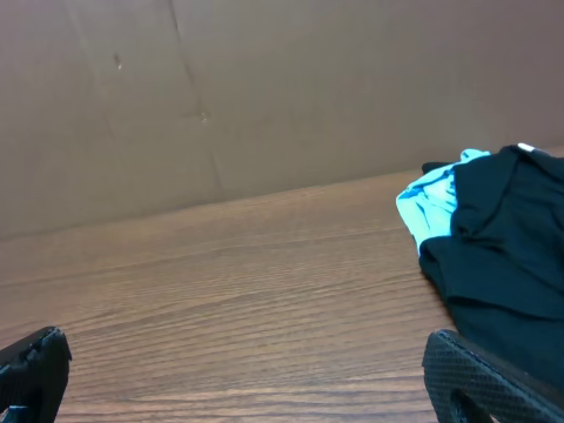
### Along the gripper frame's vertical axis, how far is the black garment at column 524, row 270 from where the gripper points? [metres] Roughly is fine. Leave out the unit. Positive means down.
0.10

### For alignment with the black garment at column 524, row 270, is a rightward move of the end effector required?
Yes

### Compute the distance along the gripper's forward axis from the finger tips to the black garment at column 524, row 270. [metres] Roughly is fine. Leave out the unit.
0.19

